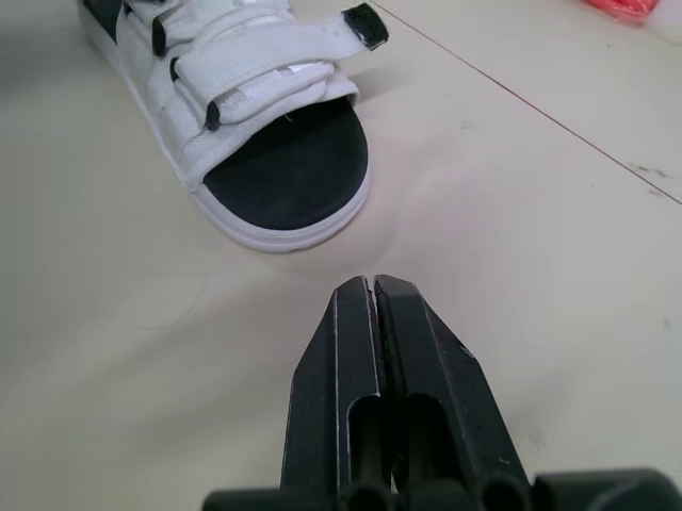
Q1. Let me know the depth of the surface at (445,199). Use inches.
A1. 8.5in

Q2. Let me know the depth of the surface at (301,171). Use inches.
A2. 7.6in

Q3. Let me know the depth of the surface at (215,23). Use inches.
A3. 7.1in

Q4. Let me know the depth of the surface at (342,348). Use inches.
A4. 2.7in

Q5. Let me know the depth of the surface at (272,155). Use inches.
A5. 7.7in

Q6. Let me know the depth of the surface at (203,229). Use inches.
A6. 7.4in

